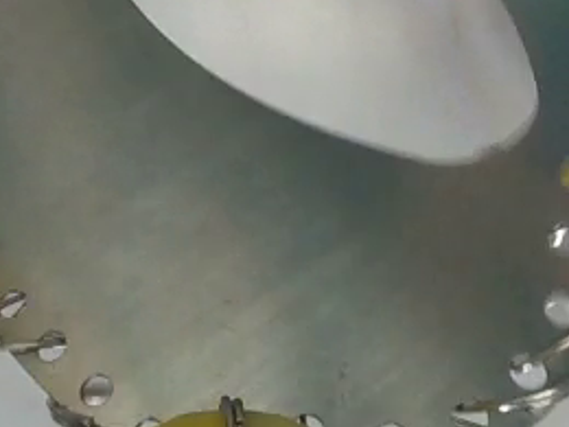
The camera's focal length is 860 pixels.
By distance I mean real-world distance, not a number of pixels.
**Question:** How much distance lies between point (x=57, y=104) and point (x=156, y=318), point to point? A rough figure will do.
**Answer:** approx. 0.06 m

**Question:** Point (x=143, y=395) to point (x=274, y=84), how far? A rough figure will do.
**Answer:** approx. 0.08 m

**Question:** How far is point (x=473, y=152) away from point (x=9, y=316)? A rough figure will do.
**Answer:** approx. 0.11 m

